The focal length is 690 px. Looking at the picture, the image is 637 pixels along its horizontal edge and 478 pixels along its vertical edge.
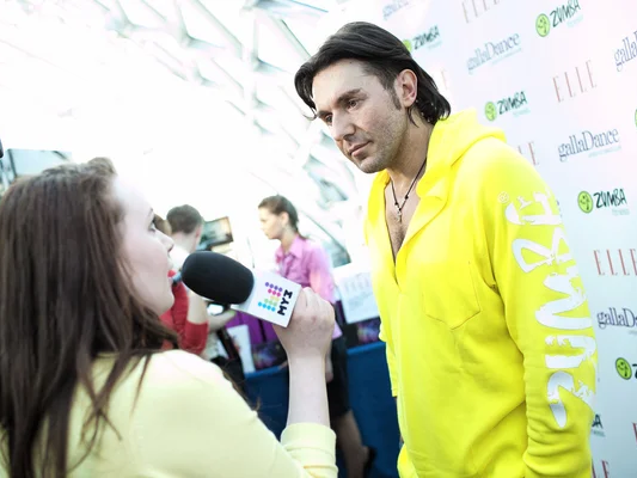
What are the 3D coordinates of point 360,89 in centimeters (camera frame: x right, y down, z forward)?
(10, -36, 167)

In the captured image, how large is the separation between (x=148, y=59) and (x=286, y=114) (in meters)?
2.26

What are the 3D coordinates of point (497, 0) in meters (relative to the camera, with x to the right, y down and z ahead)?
(0.71, -0.94, 2.72)

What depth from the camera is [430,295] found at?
1485mm

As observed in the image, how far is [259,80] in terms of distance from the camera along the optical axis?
30.9ft

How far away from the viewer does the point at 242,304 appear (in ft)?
4.10

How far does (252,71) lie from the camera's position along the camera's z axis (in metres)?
9.07

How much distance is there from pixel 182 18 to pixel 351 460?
6.75 m

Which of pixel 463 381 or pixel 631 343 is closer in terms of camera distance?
pixel 463 381

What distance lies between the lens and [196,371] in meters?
0.93

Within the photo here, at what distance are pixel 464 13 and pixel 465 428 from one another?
1.96 meters

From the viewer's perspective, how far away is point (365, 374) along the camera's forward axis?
14.2ft

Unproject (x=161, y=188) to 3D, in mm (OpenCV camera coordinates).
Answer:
(-2375, -771, 10443)

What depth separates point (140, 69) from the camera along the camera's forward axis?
1085cm

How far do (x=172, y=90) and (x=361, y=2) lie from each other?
857cm

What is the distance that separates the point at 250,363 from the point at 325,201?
24.1ft

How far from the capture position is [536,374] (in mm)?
1367

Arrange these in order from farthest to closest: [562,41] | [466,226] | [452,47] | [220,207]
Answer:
[220,207]
[452,47]
[562,41]
[466,226]

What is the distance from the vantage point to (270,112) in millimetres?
10739

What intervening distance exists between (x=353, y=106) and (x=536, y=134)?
1313mm

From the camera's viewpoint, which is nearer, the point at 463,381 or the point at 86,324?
the point at 86,324

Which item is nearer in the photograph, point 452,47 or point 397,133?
point 397,133

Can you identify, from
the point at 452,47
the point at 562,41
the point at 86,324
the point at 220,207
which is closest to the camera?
the point at 86,324
